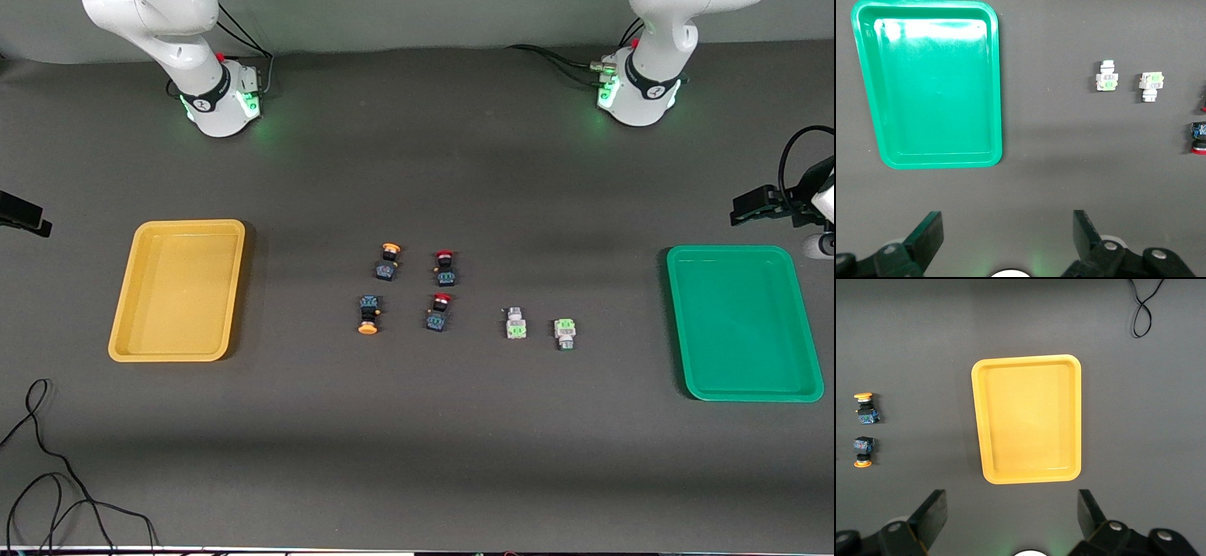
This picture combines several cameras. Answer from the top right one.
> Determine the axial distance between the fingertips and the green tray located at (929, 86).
Something like 323 millimeters.
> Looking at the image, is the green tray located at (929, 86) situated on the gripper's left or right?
Left.
